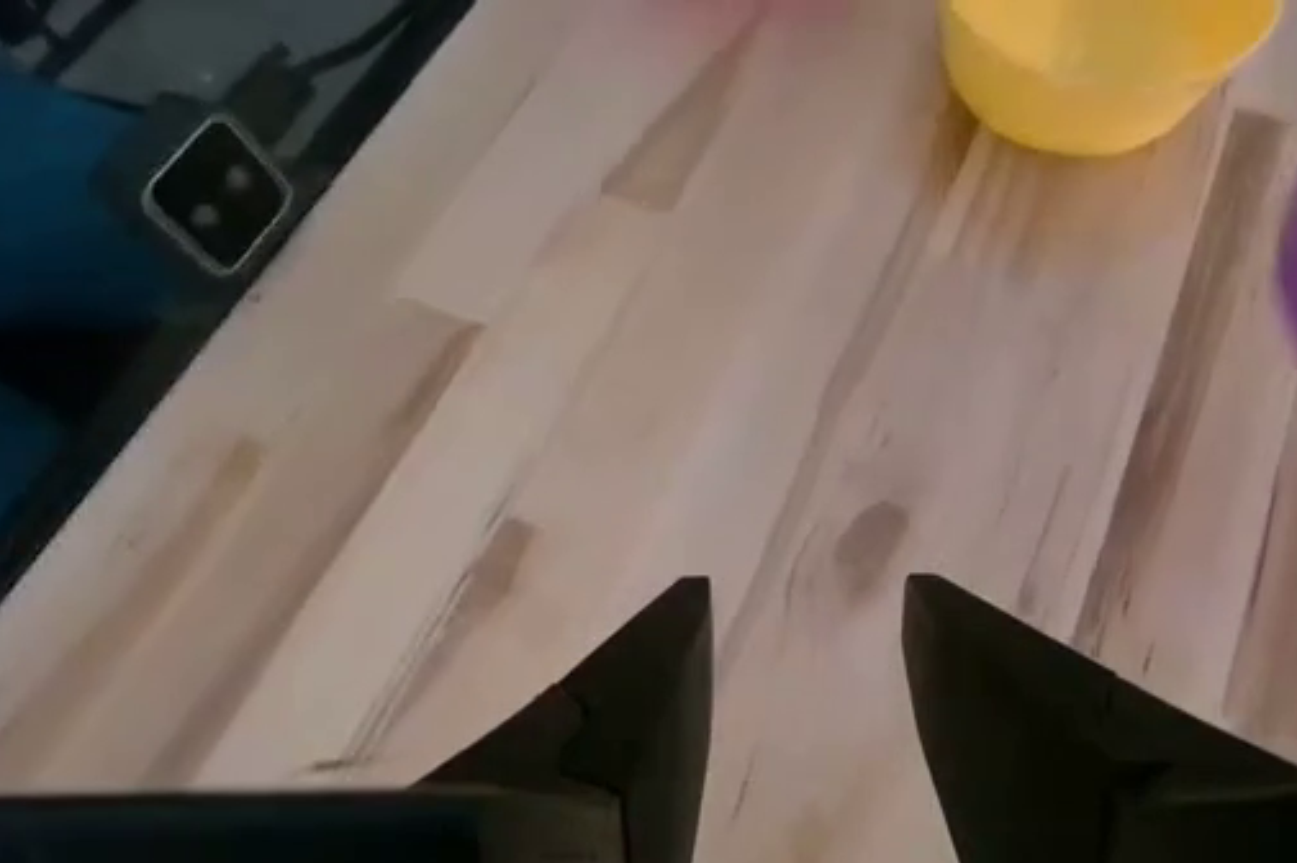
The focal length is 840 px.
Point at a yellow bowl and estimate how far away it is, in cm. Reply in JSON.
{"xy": [1074, 86], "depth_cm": 27.6}
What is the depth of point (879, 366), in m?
0.29
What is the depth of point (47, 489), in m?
0.28
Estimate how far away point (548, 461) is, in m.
0.28
